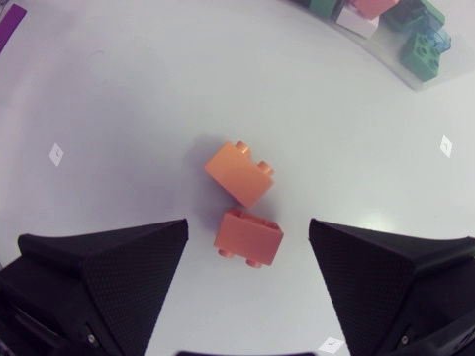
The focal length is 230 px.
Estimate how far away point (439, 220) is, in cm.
13.8
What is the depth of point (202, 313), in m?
0.13
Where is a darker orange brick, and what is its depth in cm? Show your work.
Position in the image: (248, 234)
Opposite edges: (220, 226), (277, 248)
Span in pixels = sqrt((277 - 220)^2 + (248 - 226)^2) = 61 px
True span ≈ 3.1 cm
Distance = focal length * true span / span in pixels = 230 * 3.1 / 61 = 11.7 cm
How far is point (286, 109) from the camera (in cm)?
14.6
